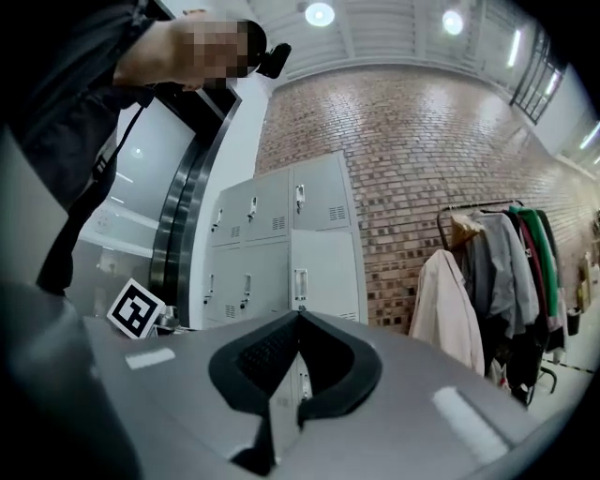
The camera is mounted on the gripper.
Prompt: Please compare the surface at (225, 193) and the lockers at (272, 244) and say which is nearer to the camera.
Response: the lockers at (272, 244)

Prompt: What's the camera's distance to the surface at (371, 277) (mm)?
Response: approximately 880 millimeters

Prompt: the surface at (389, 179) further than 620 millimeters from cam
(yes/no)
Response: yes

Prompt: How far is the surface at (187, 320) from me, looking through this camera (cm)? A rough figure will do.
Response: approximately 61 centimeters

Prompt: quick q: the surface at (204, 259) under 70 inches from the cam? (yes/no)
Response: yes

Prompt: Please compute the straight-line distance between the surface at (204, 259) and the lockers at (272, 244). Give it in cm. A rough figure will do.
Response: approximately 51 centimeters

